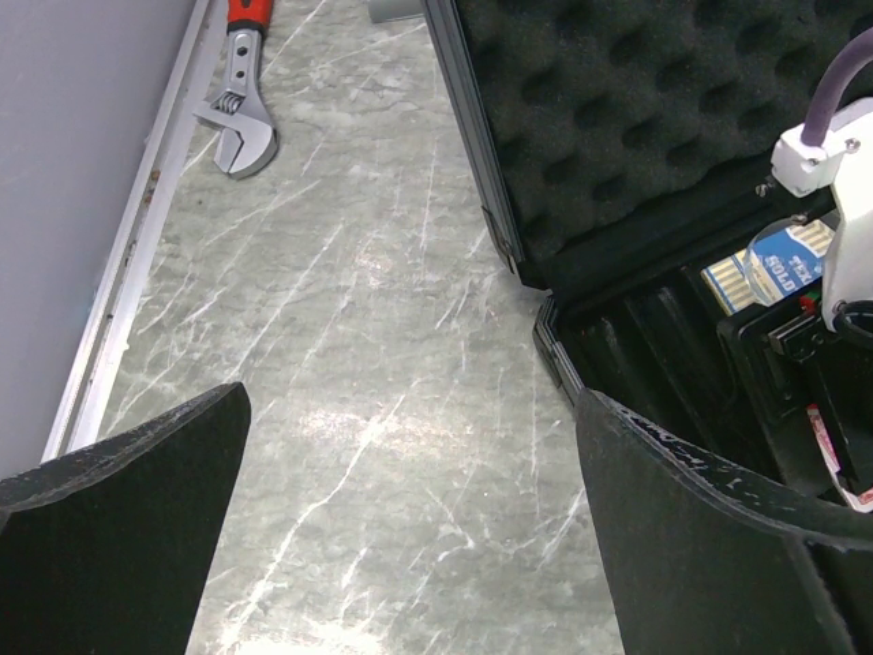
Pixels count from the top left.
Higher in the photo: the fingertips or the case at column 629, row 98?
The case at column 629, row 98 is higher in the photo.
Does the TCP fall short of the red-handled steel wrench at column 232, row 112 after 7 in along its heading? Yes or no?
yes
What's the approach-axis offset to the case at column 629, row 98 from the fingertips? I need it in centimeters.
Around 21.4 cm to go.
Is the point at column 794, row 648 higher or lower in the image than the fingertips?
The point at column 794, row 648 is lower in the image.
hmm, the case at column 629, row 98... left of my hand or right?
Easy: right.
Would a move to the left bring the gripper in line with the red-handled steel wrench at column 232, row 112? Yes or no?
yes
